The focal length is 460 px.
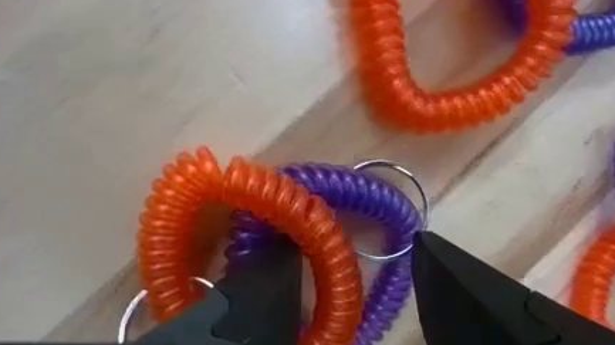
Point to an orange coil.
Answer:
(276, 202)

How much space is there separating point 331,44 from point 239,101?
0.02 meters

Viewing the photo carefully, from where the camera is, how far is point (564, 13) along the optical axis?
0.325ft

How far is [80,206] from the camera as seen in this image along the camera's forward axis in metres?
0.09

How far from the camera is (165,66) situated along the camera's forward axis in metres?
0.09

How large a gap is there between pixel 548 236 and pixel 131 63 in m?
0.12

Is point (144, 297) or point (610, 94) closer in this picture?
point (144, 297)

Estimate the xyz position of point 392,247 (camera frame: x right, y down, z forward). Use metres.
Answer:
(0.021, 0.018, 0.111)

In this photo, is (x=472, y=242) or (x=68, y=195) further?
(x=472, y=242)

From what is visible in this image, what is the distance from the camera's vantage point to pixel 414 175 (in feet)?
0.37

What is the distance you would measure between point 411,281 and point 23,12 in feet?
0.32

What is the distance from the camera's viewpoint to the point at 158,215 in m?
0.09

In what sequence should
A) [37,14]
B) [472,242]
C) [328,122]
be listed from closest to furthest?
[37,14], [328,122], [472,242]

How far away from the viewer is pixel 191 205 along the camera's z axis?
89 millimetres

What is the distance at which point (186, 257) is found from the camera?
0.09m

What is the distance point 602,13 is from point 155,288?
0.13m

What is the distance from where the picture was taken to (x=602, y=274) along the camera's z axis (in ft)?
0.46

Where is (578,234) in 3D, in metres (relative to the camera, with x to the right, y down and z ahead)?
(0.085, 0.020, 0.140)
